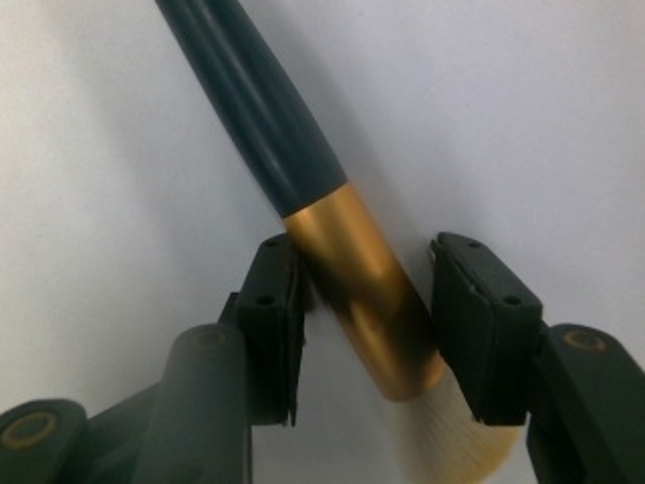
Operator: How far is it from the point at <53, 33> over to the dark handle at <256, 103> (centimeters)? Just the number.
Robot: 5.7
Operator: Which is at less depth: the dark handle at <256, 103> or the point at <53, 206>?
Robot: dark handle at <256, 103>
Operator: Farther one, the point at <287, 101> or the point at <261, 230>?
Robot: point at <261, 230>
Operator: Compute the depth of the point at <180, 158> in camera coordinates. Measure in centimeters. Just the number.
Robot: 10.3
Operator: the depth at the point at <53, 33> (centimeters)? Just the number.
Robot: 9.6
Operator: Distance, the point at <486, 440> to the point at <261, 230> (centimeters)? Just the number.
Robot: 6.8
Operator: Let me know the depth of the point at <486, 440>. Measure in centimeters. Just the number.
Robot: 8.9
